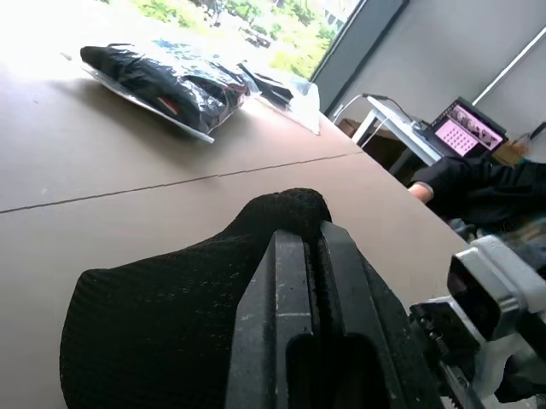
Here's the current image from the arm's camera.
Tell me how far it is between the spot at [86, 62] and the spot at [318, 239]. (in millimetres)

339 millimetres

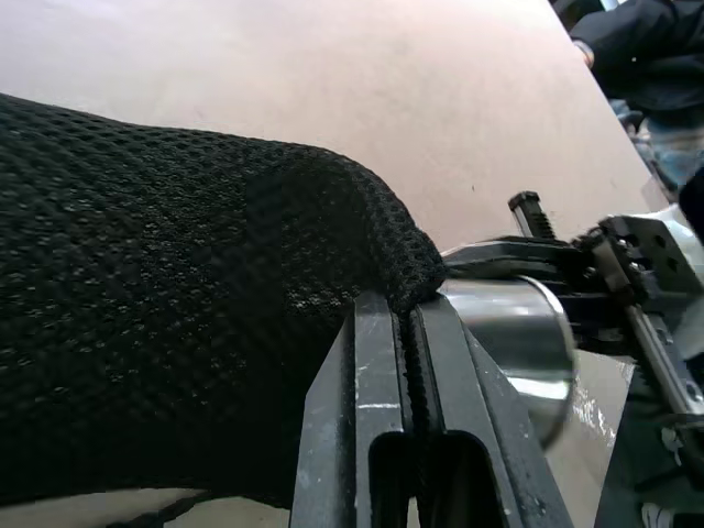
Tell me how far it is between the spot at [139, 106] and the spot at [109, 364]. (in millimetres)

111 millimetres

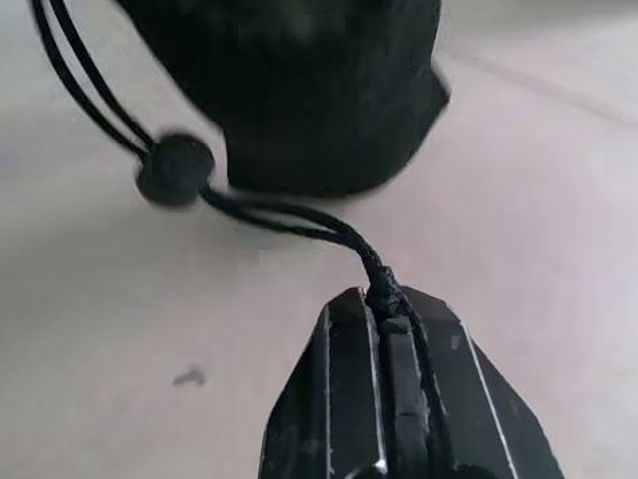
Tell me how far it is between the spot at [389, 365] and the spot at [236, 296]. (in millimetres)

101 millimetres

